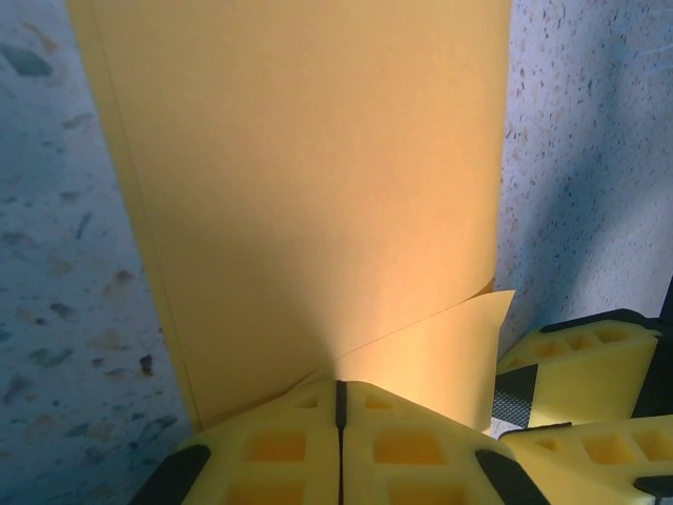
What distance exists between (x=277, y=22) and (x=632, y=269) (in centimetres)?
32.9

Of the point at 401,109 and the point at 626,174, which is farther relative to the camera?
the point at 626,174

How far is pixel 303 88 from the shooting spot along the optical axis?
6.8 cm

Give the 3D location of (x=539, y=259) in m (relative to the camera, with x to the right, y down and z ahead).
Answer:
(0.082, 0.003, 0.164)

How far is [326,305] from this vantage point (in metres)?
0.085

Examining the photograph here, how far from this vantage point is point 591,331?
15.9cm

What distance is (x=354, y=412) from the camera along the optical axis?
7.3 cm

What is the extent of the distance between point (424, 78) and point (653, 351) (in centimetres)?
13.1

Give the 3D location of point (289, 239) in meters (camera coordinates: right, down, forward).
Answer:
(-0.008, -0.002, 0.075)

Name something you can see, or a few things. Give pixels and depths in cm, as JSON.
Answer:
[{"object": "paper", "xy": [315, 179], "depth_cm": 7.5}]

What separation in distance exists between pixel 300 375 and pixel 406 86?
2.52 inches

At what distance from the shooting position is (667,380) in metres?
0.146

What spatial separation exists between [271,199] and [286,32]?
0.086ft

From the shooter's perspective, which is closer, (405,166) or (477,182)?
(405,166)

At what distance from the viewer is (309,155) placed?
0.073m

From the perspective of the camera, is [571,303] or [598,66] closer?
[598,66]

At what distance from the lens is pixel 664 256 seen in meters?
0.380

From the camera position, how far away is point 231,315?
0.070 m
